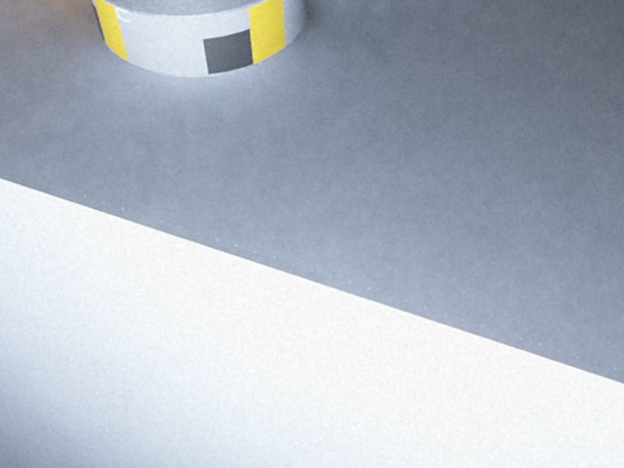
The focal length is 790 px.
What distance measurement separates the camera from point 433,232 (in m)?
0.251

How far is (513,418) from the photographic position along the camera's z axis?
0.251 metres

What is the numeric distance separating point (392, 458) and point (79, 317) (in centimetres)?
14.0

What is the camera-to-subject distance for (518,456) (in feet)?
0.878

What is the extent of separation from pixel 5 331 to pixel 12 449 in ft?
0.652

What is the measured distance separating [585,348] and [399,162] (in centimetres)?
8.9

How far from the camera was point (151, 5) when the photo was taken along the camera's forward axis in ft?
0.910

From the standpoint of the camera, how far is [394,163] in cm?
27.1

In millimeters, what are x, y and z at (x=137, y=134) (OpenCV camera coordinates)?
(-62, -36, 284)

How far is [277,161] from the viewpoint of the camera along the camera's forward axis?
27.3cm

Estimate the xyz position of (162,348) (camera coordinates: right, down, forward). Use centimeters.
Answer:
(-6.0, 4.6, 32.0)

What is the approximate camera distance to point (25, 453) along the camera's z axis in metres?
0.534

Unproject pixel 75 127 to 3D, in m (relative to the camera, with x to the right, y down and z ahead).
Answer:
(-0.085, -0.038, 0.287)

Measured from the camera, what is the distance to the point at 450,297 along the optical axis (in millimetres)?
235

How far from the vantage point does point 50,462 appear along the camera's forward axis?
526mm
